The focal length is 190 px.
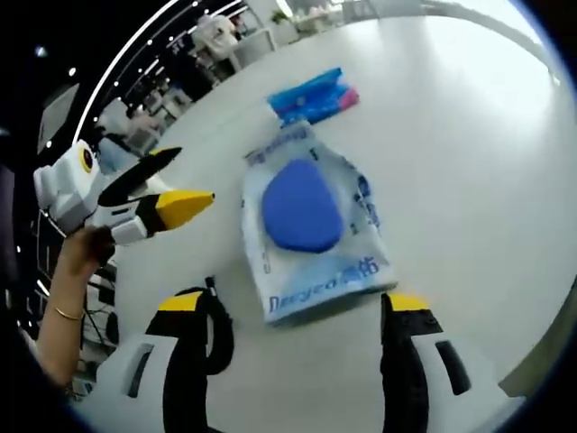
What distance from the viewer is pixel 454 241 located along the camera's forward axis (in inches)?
4.33

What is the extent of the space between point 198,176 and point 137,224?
246mm

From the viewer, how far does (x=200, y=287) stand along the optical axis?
0.203 meters

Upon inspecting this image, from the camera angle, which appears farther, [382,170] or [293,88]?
[293,88]

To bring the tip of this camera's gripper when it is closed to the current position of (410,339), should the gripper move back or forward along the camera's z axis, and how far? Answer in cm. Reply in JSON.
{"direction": "back", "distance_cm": 7.2}

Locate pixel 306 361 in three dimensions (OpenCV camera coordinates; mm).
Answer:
(11, 119, 120)

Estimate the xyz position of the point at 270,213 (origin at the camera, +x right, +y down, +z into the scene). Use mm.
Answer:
(-21, 0, 188)

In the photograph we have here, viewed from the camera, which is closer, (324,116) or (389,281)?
(389,281)

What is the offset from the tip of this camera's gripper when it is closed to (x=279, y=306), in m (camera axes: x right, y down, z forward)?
(-0.021, 0.014, 0.003)

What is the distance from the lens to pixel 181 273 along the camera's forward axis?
9.14 inches

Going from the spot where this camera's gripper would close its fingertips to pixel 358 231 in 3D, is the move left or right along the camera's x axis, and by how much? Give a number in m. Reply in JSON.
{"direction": "right", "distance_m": 0.040}

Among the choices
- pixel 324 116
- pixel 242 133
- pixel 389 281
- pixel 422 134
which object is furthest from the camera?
pixel 242 133

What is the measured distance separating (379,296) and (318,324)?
0.052 meters

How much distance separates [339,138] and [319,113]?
61mm

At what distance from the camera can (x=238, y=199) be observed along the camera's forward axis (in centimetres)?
24.3

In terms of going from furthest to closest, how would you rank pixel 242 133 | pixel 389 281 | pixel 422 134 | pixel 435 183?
pixel 242 133
pixel 422 134
pixel 435 183
pixel 389 281

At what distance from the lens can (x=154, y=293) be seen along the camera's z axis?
24.6cm

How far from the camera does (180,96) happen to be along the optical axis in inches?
133.65

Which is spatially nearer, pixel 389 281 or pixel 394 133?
pixel 389 281

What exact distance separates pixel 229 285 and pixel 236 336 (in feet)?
0.186

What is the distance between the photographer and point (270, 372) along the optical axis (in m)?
0.125

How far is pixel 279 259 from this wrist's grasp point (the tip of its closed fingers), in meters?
0.046

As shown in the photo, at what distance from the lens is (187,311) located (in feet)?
0.253

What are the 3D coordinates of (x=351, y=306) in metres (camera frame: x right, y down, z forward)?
(0.045, 0.071, 0.129)

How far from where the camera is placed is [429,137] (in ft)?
0.521

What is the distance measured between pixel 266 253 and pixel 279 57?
2.544ft

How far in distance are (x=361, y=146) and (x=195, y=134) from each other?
49.9 centimetres
